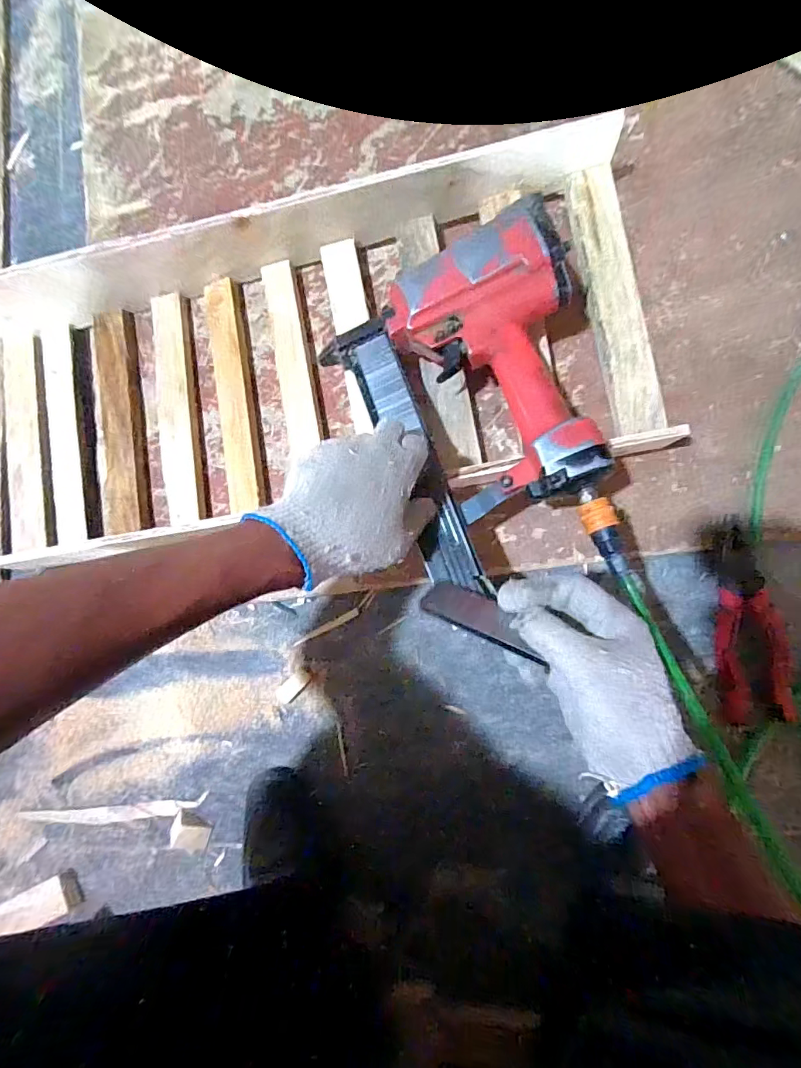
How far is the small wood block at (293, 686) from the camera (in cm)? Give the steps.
Endpoints: (307, 672), (277, 704)
Real size ≈ 4.8 cm
Size in pixels = √((307 - 277)² + (704 - 672)²) = 44 px
Focal length ≈ 460 px
Depth = focal length × real size / size in pixels = 460 × 4.8 / 44 = 50.2 cm
